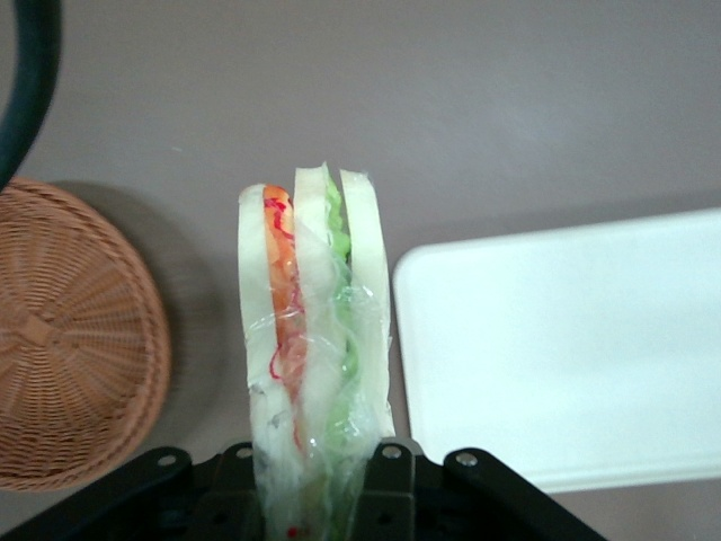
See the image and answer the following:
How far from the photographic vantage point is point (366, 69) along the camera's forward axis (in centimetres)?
39.4

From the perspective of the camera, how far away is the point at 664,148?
1.308ft

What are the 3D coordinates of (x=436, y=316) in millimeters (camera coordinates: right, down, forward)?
(71, 38, 423)

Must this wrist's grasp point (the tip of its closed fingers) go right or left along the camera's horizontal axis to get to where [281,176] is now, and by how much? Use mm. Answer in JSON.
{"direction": "left", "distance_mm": 65}

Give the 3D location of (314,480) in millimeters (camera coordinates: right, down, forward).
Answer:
(-13, 52, 112)

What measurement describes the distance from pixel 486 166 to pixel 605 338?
0.205 metres

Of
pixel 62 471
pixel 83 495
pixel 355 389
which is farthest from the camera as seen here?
pixel 62 471

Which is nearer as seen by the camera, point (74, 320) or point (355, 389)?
point (355, 389)

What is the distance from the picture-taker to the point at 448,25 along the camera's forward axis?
38.7 cm

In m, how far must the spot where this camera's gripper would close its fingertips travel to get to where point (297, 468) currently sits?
0.051

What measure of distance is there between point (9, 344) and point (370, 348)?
45.9 centimetres

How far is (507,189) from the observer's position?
16.05 inches

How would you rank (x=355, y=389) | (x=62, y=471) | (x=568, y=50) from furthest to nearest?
(x=62, y=471)
(x=568, y=50)
(x=355, y=389)

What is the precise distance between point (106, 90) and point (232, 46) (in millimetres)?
125

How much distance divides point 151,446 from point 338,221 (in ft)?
1.391

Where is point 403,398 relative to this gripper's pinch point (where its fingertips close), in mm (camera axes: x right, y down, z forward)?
(53, 70, 276)

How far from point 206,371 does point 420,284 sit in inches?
9.14

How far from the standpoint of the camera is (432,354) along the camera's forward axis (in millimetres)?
429

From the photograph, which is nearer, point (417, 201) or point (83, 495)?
point (83, 495)

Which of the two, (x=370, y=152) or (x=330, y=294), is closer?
(x=330, y=294)

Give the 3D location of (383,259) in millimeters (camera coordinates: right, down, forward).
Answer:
(6, -5, 142)

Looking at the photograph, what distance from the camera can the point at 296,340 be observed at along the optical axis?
0.127m

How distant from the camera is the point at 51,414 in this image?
0.440 meters

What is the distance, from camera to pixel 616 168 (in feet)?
1.320

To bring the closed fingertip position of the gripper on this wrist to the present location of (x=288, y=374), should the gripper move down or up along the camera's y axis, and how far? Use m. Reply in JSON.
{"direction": "up", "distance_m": 0.025}

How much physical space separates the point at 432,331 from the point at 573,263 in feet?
0.491

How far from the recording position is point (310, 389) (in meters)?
0.122
